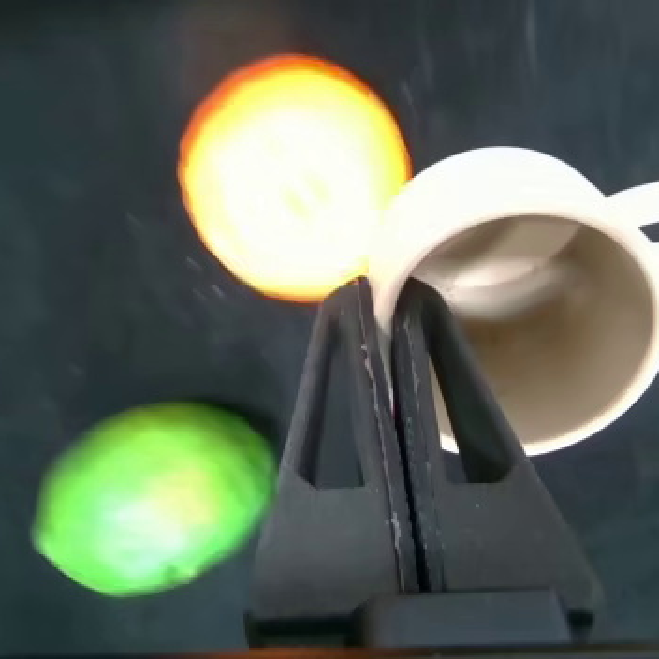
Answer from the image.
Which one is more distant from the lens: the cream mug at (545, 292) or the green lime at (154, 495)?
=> the green lime
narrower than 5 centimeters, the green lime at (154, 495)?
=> nope
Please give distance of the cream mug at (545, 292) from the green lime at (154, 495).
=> Looks like 13.4 centimeters.
